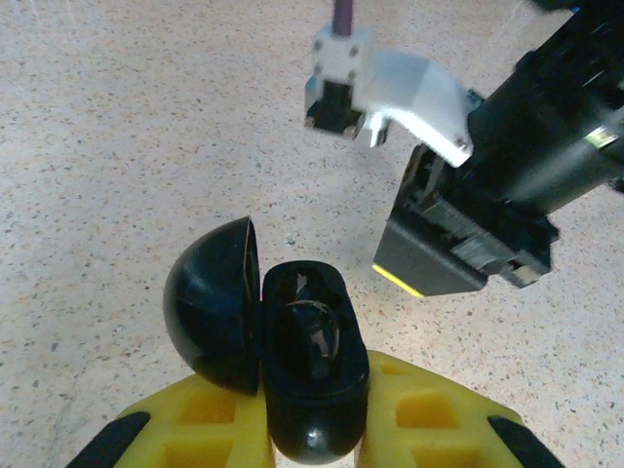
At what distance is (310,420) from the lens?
0.206 feet

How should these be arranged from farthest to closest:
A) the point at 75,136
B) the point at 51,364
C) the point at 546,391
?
1. the point at 75,136
2. the point at 546,391
3. the point at 51,364

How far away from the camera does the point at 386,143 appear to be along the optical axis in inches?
13.72

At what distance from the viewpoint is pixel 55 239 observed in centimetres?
23.2

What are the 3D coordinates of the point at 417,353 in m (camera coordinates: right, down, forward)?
(0.069, 0.078, 0.245)

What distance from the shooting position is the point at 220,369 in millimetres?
61

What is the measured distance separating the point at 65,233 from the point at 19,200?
0.040m

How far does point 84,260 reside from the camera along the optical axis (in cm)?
22.9

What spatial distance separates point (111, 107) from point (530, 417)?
373mm

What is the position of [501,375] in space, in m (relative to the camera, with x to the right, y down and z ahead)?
(0.126, 0.094, 0.250)

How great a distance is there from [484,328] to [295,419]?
24.1cm

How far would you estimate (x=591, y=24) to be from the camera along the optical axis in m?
0.120

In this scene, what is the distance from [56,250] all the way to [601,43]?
0.278m

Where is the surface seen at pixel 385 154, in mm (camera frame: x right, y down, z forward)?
(66, -71, 341)

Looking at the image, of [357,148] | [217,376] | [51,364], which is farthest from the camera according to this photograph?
[357,148]

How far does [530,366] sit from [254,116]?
0.286 metres

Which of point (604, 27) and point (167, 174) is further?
point (167, 174)

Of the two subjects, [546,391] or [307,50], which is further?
[307,50]

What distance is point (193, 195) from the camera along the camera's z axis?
27.1 centimetres

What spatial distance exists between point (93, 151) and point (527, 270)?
0.283 metres

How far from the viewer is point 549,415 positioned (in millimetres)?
242

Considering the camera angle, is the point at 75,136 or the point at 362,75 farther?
the point at 75,136

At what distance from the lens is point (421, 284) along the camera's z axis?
20.2 cm
